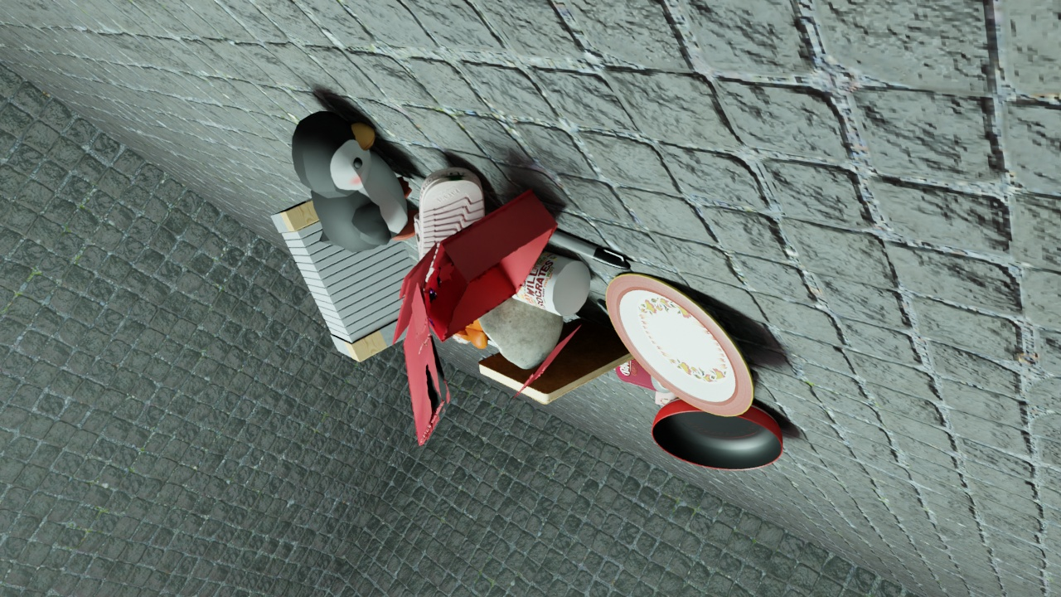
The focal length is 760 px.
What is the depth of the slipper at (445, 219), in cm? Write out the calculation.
Opposite edges: (470, 171), (421, 260)
Real size across the view ≈ 13.1 cm
Size in the image = √((470 − 421)² + (260 − 171)²) = 102 px
Distance = focal length × real size / size in the image = 760 × 13.1 / 102 = 97.6 cm
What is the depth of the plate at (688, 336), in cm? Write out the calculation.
Opposite edges: (614, 278), (746, 410)
Real size across the view ≈ 23.5 cm
Size in the image = √((746 − 614)² + (410 − 278)²) = 187 px
Distance = focal length × real size / size in the image = 760 × 23.5 / 187 = 95.5 cm
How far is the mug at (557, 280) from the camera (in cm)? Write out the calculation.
Opposite edges: (527, 275), (587, 298)
Real size across the view ≈ 8.6 cm
Size in the image = √((587 − 527)² + (298 − 275)²) = 64 px
Distance = focal length × real size / size in the image = 760 × 8.6 / 64 = 102.1 cm
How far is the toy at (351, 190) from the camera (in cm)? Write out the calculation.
Opposite edges: (322, 111), (379, 246)
Real size across the view ≈ 18.7 cm
Size in the image = √((379 − 322)² + (246 − 111)²) = 147 px
Distance = focal length × real size / size in the image = 760 × 18.7 / 147 = 96.7 cm
